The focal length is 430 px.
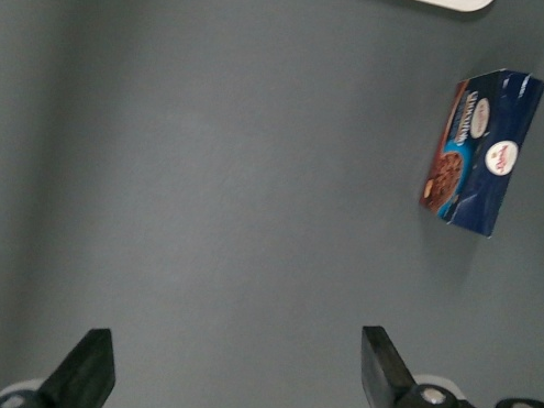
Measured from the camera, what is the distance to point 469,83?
0.447 m

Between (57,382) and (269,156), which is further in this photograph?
(269,156)

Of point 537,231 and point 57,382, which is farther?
point 537,231

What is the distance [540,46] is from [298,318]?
1.430 feet

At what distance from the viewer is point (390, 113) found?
1.685 feet

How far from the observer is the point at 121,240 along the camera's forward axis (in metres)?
0.545

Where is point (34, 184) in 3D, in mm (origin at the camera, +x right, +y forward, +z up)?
(-302, 533, 25)

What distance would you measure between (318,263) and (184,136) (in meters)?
0.230

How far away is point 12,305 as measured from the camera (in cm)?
56.0

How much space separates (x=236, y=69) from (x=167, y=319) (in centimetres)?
33.0

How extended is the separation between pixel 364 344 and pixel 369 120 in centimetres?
41.2

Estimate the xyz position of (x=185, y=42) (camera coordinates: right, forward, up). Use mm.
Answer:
(-104, 503, 194)

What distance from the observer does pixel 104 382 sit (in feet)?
0.471

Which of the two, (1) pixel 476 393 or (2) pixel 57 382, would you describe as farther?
(1) pixel 476 393

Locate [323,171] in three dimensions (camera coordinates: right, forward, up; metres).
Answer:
(0.063, 0.525, 0.041)

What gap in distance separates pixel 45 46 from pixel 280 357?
489 millimetres

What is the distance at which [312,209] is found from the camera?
1.747 ft

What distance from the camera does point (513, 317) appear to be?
0.543 meters

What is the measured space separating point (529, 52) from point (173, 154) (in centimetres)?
43.9

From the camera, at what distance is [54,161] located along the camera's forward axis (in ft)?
1.735

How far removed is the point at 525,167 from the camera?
0.514 metres
